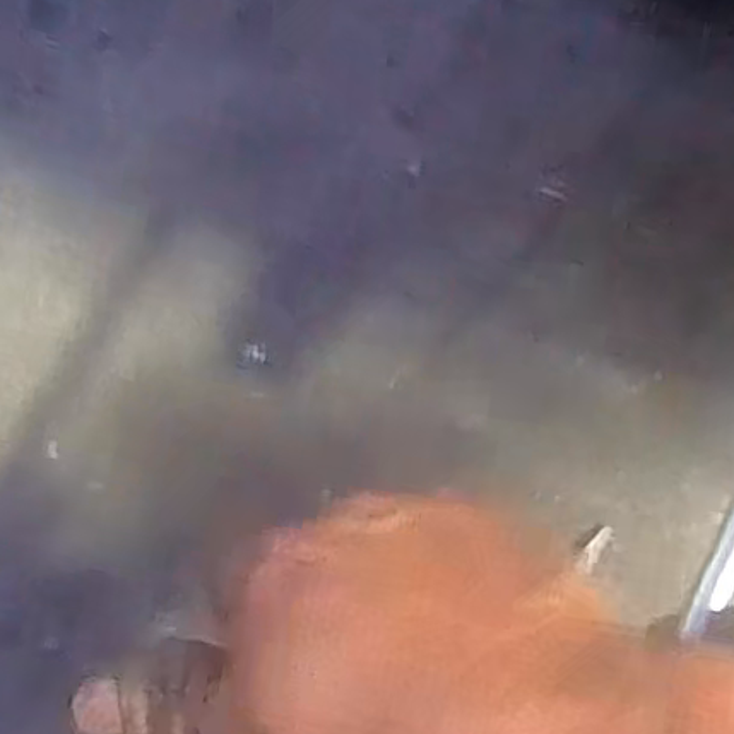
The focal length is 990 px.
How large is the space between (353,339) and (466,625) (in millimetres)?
380

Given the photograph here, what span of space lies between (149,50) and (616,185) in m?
0.28

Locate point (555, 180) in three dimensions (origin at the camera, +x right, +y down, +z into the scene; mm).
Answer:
(110, -107, 591)

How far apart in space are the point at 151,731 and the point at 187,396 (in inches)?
13.14

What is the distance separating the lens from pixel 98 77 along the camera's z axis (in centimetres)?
58.7

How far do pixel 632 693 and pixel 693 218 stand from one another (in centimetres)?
43.7

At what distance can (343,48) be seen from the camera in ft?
2.04

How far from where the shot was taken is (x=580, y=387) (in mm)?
539

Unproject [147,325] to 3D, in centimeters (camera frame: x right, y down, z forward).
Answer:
(-12.1, -2.1, 55.3)

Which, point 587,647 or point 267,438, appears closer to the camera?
point 587,647

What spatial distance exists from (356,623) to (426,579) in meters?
0.02

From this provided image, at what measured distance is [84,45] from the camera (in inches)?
23.37

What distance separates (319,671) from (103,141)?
0.45 meters

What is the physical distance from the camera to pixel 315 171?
592mm

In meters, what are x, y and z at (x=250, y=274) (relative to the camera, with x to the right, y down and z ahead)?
(-0.065, -0.051, 0.566)

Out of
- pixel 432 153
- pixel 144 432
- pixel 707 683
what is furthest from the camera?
pixel 432 153

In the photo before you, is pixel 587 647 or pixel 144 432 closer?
pixel 587 647

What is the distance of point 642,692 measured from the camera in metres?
0.17

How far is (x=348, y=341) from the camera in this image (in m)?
0.56

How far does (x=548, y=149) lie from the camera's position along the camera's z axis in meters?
0.60

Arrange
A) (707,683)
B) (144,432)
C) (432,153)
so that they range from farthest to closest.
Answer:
(432,153) > (144,432) > (707,683)

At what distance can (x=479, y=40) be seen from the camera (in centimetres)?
63.3
